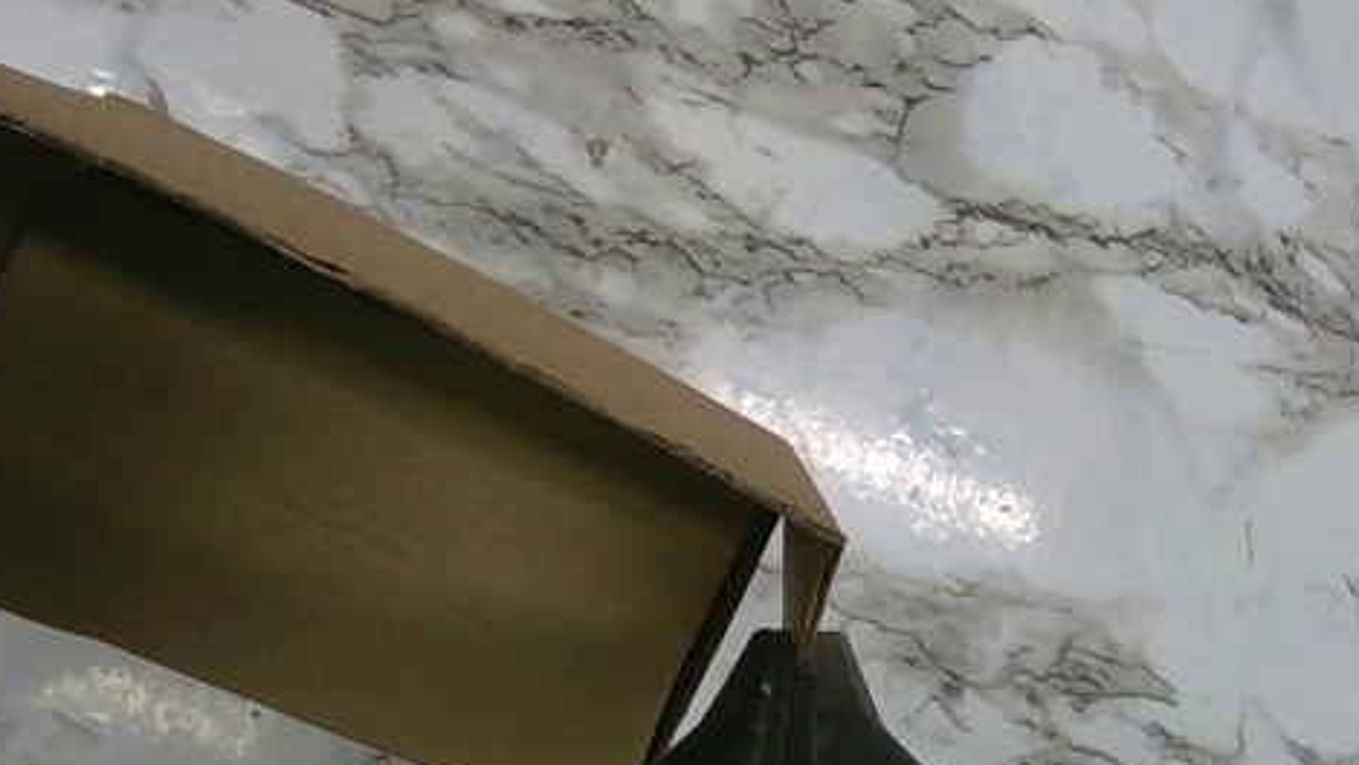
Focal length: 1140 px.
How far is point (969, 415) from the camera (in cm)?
29.4
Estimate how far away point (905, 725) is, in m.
0.293
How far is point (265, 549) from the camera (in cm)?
15.5
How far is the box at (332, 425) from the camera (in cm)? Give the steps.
Real size ≈ 6.7 cm
Edge pixels: (234, 691), (402, 238)
Apparent size = √((402 - 234)² + (691 - 238)²) = 483 px
Distance = focal length · real size / apparent size = 1140 · 6.7 / 483 = 15.8 cm
